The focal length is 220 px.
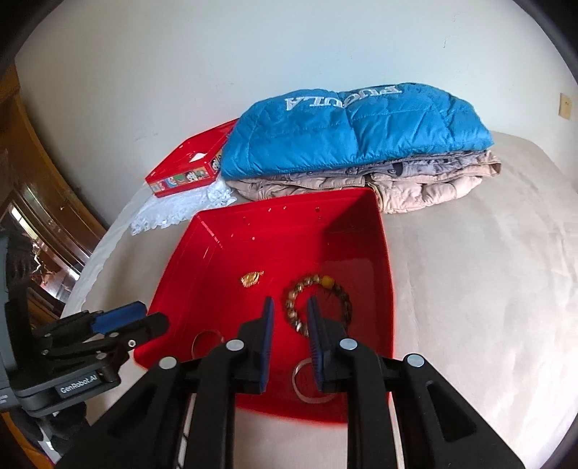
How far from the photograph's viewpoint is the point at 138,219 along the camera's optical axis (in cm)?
47.6

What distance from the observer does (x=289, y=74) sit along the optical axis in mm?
442

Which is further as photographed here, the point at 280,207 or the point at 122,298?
the point at 122,298

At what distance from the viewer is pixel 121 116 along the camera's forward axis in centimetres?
57.4

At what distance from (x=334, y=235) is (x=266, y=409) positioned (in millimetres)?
227

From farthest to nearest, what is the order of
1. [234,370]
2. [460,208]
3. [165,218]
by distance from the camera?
1. [165,218]
2. [460,208]
3. [234,370]

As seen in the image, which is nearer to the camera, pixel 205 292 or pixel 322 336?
pixel 322 336

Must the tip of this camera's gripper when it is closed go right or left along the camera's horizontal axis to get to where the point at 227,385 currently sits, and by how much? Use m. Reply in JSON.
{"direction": "left", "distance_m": 0.020}

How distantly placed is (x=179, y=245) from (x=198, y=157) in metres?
0.43

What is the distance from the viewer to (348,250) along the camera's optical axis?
0.27 m

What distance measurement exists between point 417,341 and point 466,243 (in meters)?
0.15

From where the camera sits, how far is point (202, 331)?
25.2cm

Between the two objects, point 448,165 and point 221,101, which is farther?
point 221,101

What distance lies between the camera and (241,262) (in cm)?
31.3

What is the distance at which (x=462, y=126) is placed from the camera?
0.21 m

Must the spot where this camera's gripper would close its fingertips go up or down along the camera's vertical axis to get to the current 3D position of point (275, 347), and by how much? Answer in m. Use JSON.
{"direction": "down", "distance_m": 0.072}

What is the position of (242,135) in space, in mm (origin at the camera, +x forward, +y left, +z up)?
(368, 86, 204)

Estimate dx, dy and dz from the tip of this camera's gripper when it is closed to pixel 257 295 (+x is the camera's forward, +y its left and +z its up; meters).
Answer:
(0.141, 0.041, -0.025)

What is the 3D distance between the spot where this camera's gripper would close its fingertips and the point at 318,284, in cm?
12.6

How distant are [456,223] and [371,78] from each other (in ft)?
1.36

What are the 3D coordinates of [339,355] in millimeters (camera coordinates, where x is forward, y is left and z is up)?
(74, -19, -41)

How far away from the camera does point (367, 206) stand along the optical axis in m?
0.24

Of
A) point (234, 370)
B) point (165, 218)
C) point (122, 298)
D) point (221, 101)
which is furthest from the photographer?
point (221, 101)

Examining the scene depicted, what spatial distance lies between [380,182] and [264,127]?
21.8 cm

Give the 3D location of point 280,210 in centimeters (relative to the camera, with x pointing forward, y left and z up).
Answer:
(28.6, 1.1, 4.6)

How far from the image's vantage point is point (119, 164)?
774 millimetres

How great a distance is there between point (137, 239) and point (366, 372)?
579mm
